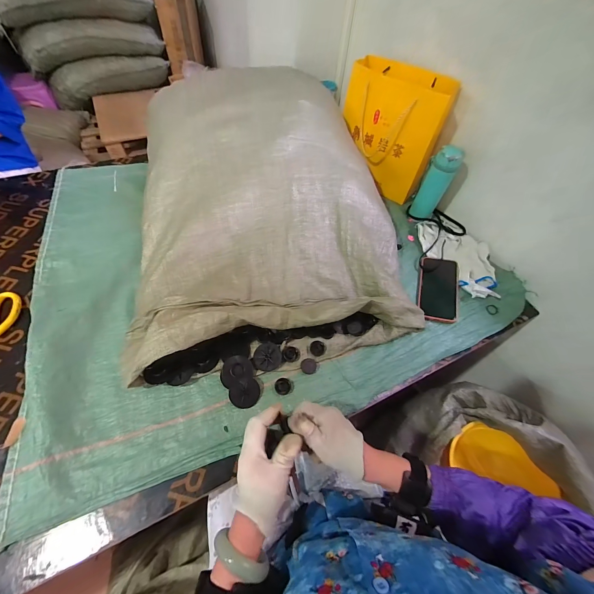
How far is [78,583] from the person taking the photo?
2.688 ft

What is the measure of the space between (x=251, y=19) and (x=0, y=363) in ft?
4.39

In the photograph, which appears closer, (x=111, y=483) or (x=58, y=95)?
(x=111, y=483)

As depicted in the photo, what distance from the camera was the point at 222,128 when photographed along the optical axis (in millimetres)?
558

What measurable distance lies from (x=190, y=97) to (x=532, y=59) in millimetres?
647

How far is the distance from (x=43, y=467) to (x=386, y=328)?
57.9 centimetres

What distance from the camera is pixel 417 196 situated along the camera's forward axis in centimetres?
69.4

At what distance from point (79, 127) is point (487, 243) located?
7.973ft

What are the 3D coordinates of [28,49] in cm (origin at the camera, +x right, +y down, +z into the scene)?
(-158.5, -146.2, 161.6)

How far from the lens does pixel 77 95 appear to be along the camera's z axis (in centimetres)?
179.2

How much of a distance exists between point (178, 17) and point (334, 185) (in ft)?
6.72

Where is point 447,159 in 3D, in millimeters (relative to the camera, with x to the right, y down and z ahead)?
(323, -296, 588)

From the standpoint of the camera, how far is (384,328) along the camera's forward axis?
531 millimetres

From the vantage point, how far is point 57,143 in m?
1.63

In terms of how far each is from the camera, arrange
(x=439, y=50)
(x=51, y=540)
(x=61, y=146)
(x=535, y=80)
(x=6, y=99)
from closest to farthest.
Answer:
(x=51, y=540)
(x=535, y=80)
(x=439, y=50)
(x=6, y=99)
(x=61, y=146)

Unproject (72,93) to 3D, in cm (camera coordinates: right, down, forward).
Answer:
(-144.9, -131.7, 177.0)

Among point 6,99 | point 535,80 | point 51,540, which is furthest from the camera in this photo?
point 6,99

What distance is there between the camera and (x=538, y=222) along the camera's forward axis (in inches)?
22.84

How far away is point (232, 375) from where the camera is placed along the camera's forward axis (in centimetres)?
46.2

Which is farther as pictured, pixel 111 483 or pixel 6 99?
pixel 6 99

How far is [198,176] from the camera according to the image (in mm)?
552

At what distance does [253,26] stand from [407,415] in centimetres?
143.5

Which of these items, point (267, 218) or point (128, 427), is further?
point (267, 218)
